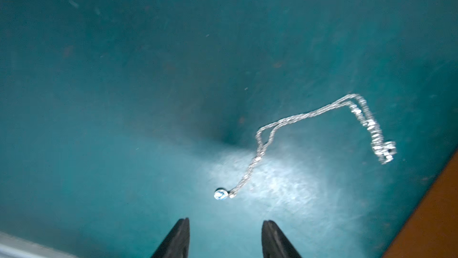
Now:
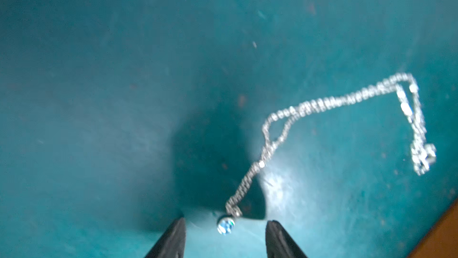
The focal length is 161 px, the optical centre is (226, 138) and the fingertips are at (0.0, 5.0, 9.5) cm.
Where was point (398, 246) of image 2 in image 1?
[384, 225]
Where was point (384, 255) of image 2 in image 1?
[373, 233]
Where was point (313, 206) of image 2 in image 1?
[301, 188]
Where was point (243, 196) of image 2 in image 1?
[245, 182]
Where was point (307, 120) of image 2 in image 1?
[286, 129]
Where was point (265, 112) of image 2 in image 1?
[257, 126]
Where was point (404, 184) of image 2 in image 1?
[374, 173]
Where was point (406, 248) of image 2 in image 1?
[392, 227]
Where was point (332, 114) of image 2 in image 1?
[303, 124]
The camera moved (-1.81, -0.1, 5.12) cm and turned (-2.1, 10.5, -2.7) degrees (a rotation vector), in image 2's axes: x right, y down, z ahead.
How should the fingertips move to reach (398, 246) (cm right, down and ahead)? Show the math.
In image 1: (384, 225)
Lens distortion: small
Without the rotation = (384, 225) rotated by (2.1, -10.5, 2.7) degrees = (329, 212)
Parallax in x = 329 − 398 = -69 px
Pixels from centre = 329 − 226 = 103 px
Depth = (focal length × move right − pixels from centre × move ahead) ÷ parallax = (161 × (-1.81) − 103 × 5.12) ÷ (-69) = (-291.41 − 527.36) ÷ (-69) = -818.77 ÷ (-69) = 11.9 cm
Right of the camera ≈ 12.7 cm
Down from the camera ≈ 7.5 cm
From the fingertips = (right, down, depth) − fingertips = (12.7, 7.5, 11.9) − (0.0, 5.0, 9.5) = (12.7, 2.5, 2.4) cm
If I closed now, would that point be between the fingertips? no
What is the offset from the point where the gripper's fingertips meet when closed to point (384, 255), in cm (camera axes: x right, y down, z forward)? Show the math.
In image 1: (373, 233)
Lens distortion: small
Without the rotation = (373, 233) rotated by (2.1, -10.5, 2.7) degrees = (320, 219)
Parallax in x = 320 − 384 = -64 px
Pixels from centre = 320 − 226 = 94 px
Depth = (focal length × move right − pixels from centre × move ahead) ÷ parallax = (161 × (-1.81) − 94 × 5.12) ÷ (-64) = (-291.41 − 481.28) ÷ (-64) = -772.69 ÷ (-64) = 12.1 cm
Right of the camera ≈ 11.9 cm
Down from the camera ≈ 8.3 cm
From the fingertips = (right, down, depth) − fingertips = (11.9, 8.3, 12.1) − (0.0, 5.0, 9.5) = (11.9, 3.3, 2.6) cm
If I closed now, would that point be between the fingertips? no
